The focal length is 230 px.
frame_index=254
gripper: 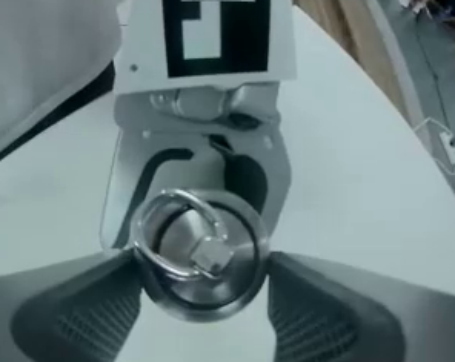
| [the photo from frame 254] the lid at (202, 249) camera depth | 10.4 cm |
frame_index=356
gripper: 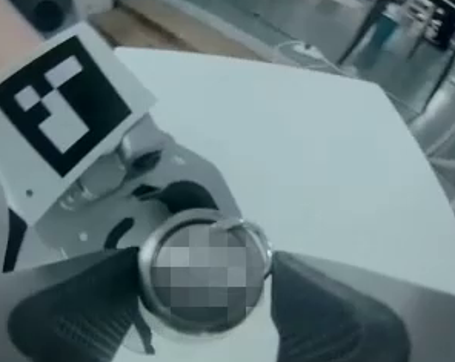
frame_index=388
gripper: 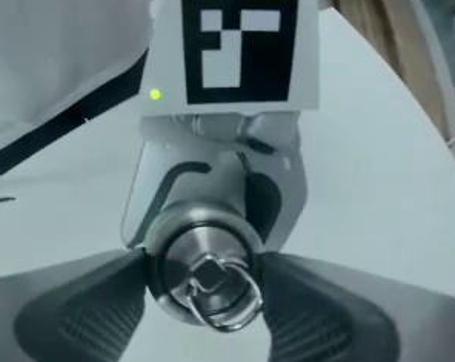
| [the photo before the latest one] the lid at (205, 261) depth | 9.9 cm |
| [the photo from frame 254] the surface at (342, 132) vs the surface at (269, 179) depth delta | 14.2 cm |
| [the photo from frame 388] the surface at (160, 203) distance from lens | 15.8 cm |
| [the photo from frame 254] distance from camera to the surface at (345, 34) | 133.2 cm |
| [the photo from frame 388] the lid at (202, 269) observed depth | 9.6 cm |
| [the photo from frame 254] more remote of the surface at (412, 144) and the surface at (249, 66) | the surface at (412, 144) |
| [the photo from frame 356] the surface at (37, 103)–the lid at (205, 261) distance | 10.4 cm |
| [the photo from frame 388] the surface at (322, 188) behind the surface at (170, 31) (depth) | 18.3 cm |
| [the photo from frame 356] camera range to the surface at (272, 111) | 35.9 cm |
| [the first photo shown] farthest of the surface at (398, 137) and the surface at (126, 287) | the surface at (398, 137) |
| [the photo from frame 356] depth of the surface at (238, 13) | 166.1 cm |
